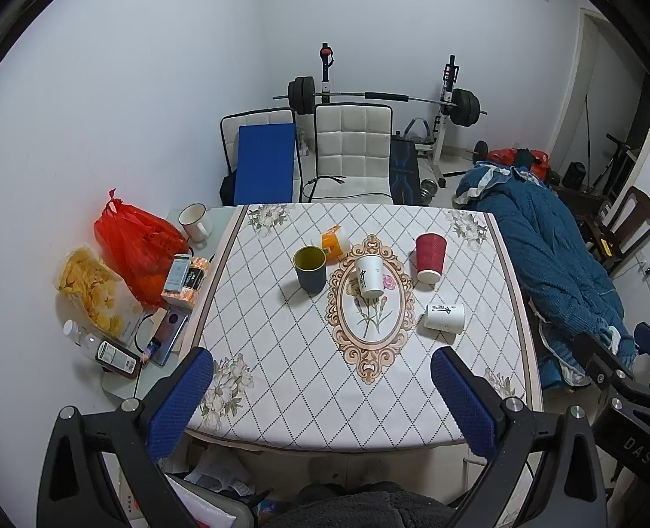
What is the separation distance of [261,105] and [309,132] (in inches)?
20.06

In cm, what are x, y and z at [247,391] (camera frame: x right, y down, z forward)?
(-16.9, 27.6, 51.0)

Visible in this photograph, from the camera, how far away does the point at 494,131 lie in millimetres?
2000

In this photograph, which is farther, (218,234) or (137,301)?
(218,234)

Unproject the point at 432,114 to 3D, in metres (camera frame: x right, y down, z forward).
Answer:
(0.985, -1.364, 1.990)

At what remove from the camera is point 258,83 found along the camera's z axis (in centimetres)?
156.4

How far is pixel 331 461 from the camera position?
91.5 cm

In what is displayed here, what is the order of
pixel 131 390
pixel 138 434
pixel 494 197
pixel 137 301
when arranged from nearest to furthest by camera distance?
pixel 138 434 < pixel 131 390 < pixel 137 301 < pixel 494 197

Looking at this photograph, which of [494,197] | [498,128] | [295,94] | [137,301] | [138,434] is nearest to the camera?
[138,434]

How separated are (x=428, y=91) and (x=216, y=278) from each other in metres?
2.269

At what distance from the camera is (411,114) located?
79.77 inches

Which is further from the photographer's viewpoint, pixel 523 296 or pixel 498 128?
pixel 498 128

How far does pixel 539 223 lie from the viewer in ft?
4.123

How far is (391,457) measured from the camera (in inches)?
36.64

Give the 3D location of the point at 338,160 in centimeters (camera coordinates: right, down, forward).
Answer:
(7.6, -56.7, 136.3)

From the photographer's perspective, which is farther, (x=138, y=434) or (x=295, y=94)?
(x=295, y=94)

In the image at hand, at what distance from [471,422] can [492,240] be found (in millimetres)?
826

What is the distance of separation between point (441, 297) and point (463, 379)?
1.930 feet

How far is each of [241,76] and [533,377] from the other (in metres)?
1.966

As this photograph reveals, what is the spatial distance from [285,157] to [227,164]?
1.248 feet

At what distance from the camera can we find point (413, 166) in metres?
1.895

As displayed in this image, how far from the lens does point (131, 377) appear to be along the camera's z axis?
498 mm

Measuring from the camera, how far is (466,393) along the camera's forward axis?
84 mm
